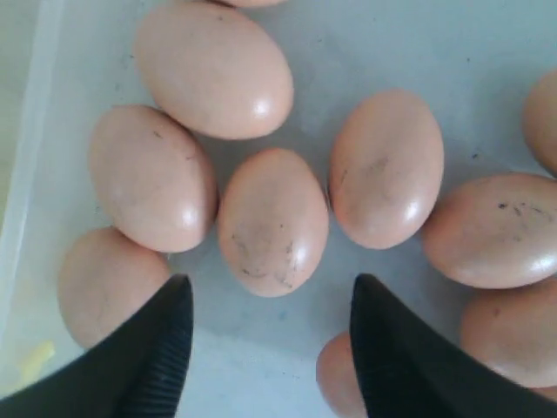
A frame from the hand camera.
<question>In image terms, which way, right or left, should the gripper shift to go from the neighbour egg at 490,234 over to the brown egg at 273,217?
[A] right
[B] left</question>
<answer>B</answer>
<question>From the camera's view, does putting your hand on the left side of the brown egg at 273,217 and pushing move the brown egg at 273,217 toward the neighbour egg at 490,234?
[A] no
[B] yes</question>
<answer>B</answer>
